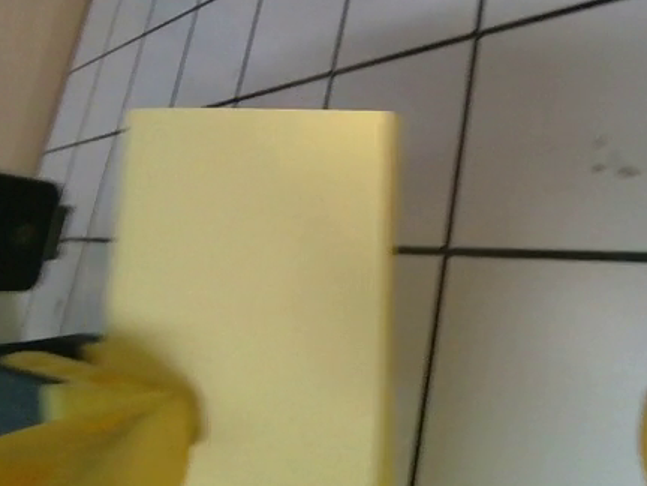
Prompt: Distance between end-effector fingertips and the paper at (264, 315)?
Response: It measures 79 mm.

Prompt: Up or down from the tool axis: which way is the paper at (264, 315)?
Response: Go down.

